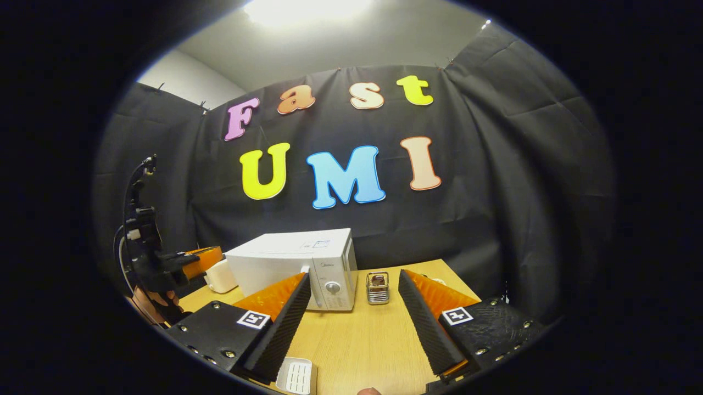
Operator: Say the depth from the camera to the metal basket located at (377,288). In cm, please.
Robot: 48.7 centimetres or so.
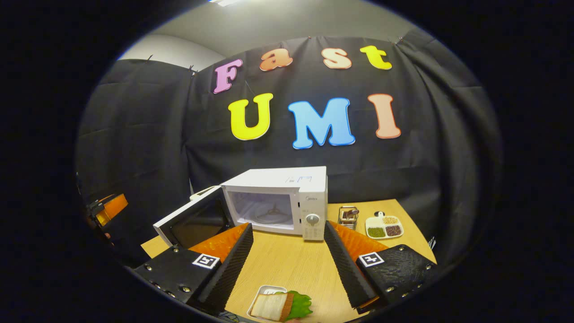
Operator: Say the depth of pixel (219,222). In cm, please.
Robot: 46.6 centimetres or so.
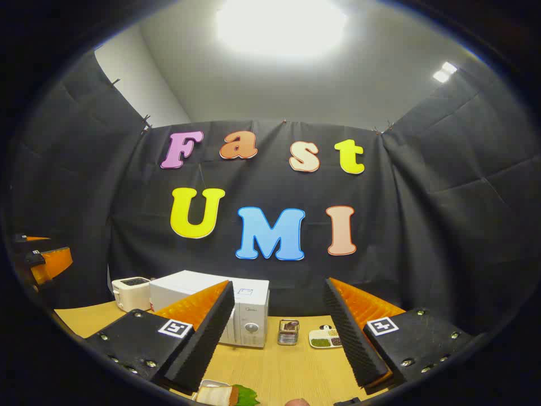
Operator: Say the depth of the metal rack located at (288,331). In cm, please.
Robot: 47.7 centimetres or so.
